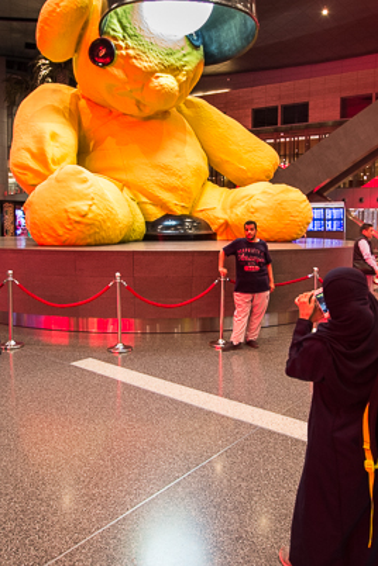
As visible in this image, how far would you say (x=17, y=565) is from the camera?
6.45ft

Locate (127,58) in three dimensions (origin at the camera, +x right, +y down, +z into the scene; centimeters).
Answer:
(-78, -285, 559)

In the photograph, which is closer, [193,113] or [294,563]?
[294,563]

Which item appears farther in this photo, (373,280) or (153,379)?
(373,280)

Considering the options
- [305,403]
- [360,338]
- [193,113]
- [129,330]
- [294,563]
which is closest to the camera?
[360,338]

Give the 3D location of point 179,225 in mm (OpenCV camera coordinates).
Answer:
(-147, -896, 6961)

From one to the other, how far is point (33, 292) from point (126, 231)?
1.49 meters

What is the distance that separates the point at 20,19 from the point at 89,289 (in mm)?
15260

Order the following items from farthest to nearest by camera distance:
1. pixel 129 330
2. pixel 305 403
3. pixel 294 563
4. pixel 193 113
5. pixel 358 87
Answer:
pixel 358 87, pixel 193 113, pixel 129 330, pixel 305 403, pixel 294 563

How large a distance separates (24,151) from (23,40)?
15669 mm

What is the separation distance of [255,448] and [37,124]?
5.17 metres

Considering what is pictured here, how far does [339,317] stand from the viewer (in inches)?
59.8

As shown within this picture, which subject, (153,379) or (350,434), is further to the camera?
(153,379)

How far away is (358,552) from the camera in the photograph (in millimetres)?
1623

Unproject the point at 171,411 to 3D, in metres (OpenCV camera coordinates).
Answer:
(-0.14, 0.99, 3.55)

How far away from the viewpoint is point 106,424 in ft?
10.9

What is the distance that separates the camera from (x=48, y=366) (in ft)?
15.2

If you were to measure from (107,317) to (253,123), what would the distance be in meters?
19.9

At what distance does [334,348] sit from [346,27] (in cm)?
1940

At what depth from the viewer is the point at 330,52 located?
19926 mm

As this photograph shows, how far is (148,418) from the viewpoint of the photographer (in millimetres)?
3426

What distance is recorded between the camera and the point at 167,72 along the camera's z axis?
5911 millimetres

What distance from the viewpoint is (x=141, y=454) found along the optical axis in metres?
2.91
